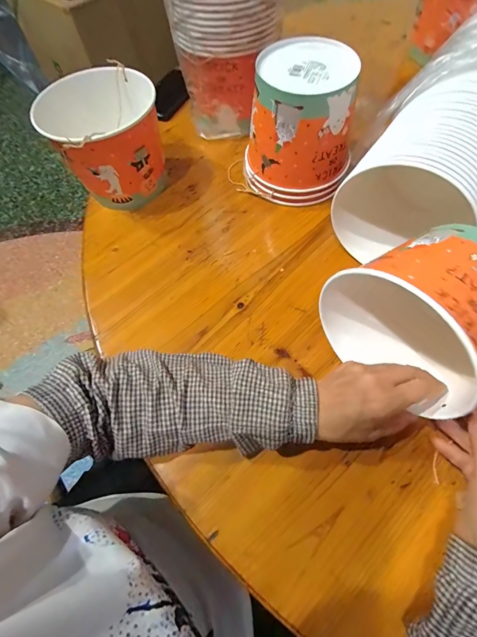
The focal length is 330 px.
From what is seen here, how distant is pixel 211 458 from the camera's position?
35.7cm

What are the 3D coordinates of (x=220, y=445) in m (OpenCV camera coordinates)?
(-0.019, 0.138, 0.363)

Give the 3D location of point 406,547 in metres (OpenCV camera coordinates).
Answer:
(0.157, 0.214, 0.311)

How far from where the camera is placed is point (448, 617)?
0.796 feet

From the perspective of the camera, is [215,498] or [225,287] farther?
[225,287]

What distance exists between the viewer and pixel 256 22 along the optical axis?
1.472ft

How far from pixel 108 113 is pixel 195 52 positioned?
0.16 metres

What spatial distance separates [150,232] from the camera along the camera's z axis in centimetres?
49.9

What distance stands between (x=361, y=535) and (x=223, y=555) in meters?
0.13

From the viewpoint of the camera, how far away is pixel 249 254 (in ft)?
1.55

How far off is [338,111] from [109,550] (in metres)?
0.50

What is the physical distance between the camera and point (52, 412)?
0.929 feet

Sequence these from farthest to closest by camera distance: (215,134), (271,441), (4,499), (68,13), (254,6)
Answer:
1. (68,13)
2. (215,134)
3. (254,6)
4. (271,441)
5. (4,499)

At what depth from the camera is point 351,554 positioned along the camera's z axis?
1.024 ft

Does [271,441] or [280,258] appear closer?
[271,441]

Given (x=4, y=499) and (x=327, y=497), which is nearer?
(x=4, y=499)

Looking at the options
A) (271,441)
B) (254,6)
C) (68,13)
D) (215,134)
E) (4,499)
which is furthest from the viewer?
(68,13)

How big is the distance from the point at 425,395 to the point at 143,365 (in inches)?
10.70

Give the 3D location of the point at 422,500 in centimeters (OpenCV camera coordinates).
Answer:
(18.3, 17.9, 32.6)

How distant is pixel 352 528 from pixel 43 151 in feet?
7.18

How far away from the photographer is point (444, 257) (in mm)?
279

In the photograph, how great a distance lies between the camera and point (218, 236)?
48.7cm

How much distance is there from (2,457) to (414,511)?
0.36 m
